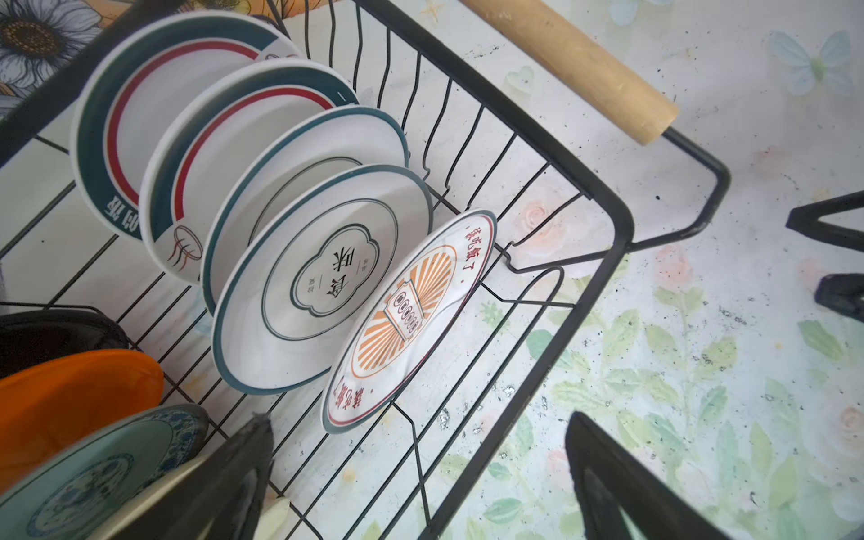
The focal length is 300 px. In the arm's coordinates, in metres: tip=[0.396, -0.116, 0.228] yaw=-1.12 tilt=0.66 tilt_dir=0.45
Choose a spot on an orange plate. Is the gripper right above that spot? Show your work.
Orange plate: at (73, 394)
Going straight down, the gripper lands at: (418, 362)
Error right in the picture ≈ -0.238 m
Error up in the picture ≈ -0.012 m
Picture right, in the arm's axes = (cos(yaw), sin(yaw)) = (cos(-1.12), sin(-1.12)) = (0.436, -0.900)
Picture up, in the arm's axes = (-sin(yaw), cos(yaw)) = (0.900, 0.436)
Move = error right * picture right + error up * picture up = -0.238 * (0.436, -0.900) + (-0.012) * (0.900, 0.436) = (-0.115, 0.209) m
New position = tip + move = (0.396, -0.116) + (-0.115, 0.209) = (0.281, 0.093) m
Length of the move = sqrt((-0.115)^2 + 0.209^2) = 0.239 m
Lined up (within 0.02 m)? 0.239 >= 0.02, so no
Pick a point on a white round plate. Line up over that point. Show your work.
White round plate: at (316, 261)
Going straight down, the gripper lands at: (418, 362)
Error right in the picture ≈ -0.065 m
Error up in the picture ≈ 0.069 m
Picture right, in the arm's axes = (cos(yaw), sin(yaw)) = (cos(-1.12), sin(-1.12)) = (0.436, -0.900)
Picture up, in the arm's axes = (-sin(yaw), cos(yaw)) = (0.900, 0.436)
Move = error right * picture right + error up * picture up = -0.065 * (0.436, -0.900) + 0.069 * (0.900, 0.436) = (0.034, 0.089) m
New position = tip + move = (0.396, -0.116) + (0.034, 0.089) = (0.430, -0.027) m
Length of the move = sqrt(0.034^2 + 0.089^2) = 0.095 m
Lined up before moving (within 0.02 m)? 0.095 >= 0.02, so no
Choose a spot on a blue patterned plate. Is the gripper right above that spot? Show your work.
Blue patterned plate: at (67, 497)
Going straight down, the gripper lands at: (418, 362)
Error right in the picture ≈ -0.229 m
Error up in the picture ≈ -0.070 m
Picture right, in the arm's axes = (cos(yaw), sin(yaw)) = (cos(-1.12), sin(-1.12)) = (0.436, -0.900)
Picture up, in the arm's axes = (-sin(yaw), cos(yaw)) = (0.900, 0.436)
Move = error right * picture right + error up * picture up = -0.229 * (0.436, -0.900) + (-0.070) * (0.900, 0.436) = (-0.163, 0.176) m
New position = tip + move = (0.396, -0.116) + (-0.163, 0.176) = (0.233, 0.060) m
Length of the move = sqrt((-0.163)^2 + 0.176^2) = 0.240 m
Lined up (within 0.02 m)? 0.240 >= 0.02, so no
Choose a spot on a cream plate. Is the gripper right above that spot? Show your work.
Cream plate: at (268, 96)
Going straight down, the gripper lands at: (418, 362)
Error right in the picture ≈ -0.090 m
Error up in the picture ≈ 0.160 m
Picture right, in the arm's axes = (cos(yaw), sin(yaw)) = (cos(-1.12), sin(-1.12)) = (0.436, -0.900)
Picture up, in the arm's axes = (-sin(yaw), cos(yaw)) = (0.900, 0.436)
Move = error right * picture right + error up * picture up = -0.090 * (0.436, -0.900) + 0.160 * (0.900, 0.436) = (0.105, 0.151) m
New position = tip + move = (0.396, -0.116) + (0.105, 0.151) = (0.501, 0.035) m
Length of the move = sqrt(0.105^2 + 0.151^2) = 0.184 m
Lined up (within 0.02 m)? 0.184 >= 0.02, so no
